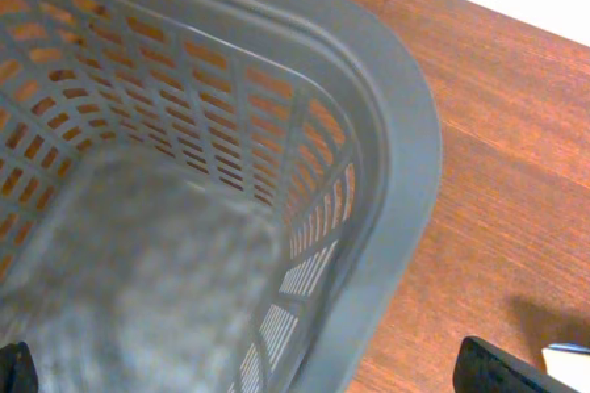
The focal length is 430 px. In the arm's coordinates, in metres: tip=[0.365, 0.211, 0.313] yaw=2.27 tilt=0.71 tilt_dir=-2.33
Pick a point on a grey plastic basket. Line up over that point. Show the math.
Grey plastic basket: at (3, 72)
Where the gripper would land: (276, 330)
Gap right in the picture ≈ -0.188 m
Gap up in the picture ≈ 0.177 m
Picture right, in the arm's axes = (cos(yaw), sin(yaw)) = (cos(2.27), sin(2.27)) = (-0.644, 0.765)
Picture up, in the arm's axes = (-sin(yaw), cos(yaw)) = (-0.765, -0.644)
Move = gap right × picture right + gap up × picture up = -0.188 × (-0.644, 0.765) + 0.177 × (-0.765, -0.644) = (-0.014, -0.258) m
Goal = tip + move = (0.365, 0.211) + (-0.014, -0.258) = (0.351, -0.047) m
Length of the move = √((-0.014)² + (-0.258)²) = 0.258 m
Already lined up (within 0.02 m)? 0.258 ≥ 0.02, so no
